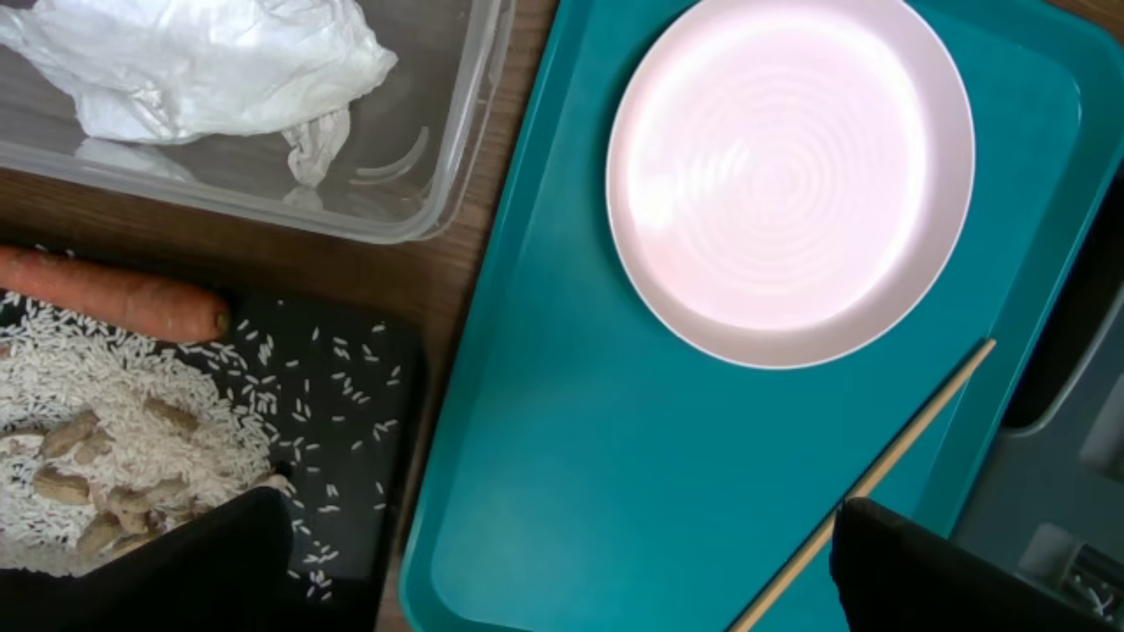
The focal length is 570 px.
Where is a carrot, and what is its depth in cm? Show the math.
Location: (153, 306)
Edge pixels: (105, 321), (118, 269)
Apparent size = √((118 − 105)² + (321 − 269)²) = 54 px
Physical size ≈ 2.4 cm
Distance from the camera = focal length × physical size / apparent size = 570 × 2.4 / 54 = 25.3 cm
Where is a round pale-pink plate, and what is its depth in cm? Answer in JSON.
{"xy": [791, 176], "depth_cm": 28.9}
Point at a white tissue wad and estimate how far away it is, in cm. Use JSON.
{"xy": [178, 71], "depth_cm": 21.8}
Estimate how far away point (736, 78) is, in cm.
27.4
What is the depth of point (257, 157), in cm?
24.7
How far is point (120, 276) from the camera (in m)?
0.247
